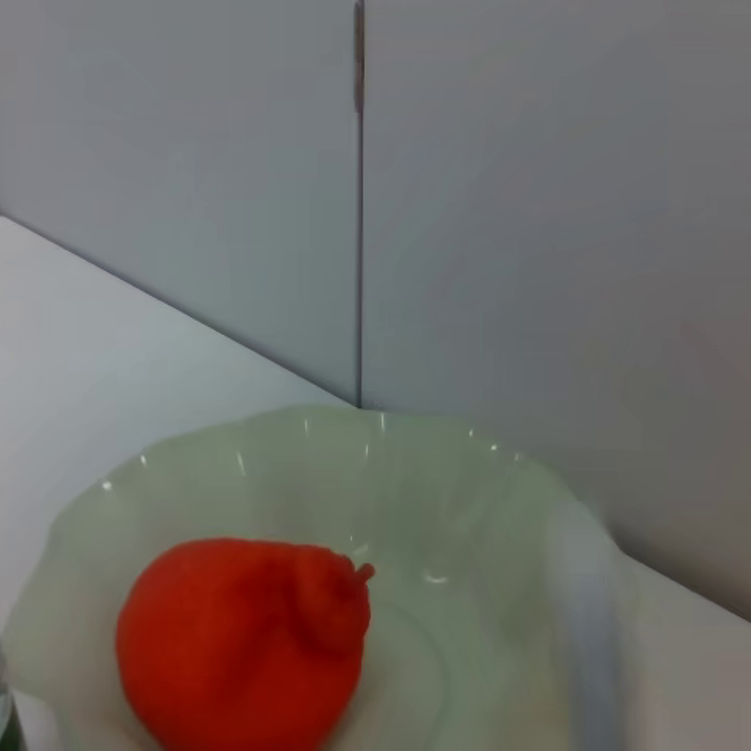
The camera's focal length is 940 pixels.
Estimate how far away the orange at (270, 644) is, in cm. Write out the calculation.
Physical span ≈ 8.5 cm
Endpoints: (114, 644), (363, 644)
Apparent span = 363 - 114 = 249 px
Depth = focal length · physical span / apparent span = 940 · 8.5 / 249 = 32.1 cm
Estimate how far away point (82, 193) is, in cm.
66.3
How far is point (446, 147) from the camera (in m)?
0.419
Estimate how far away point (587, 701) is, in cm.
32.9
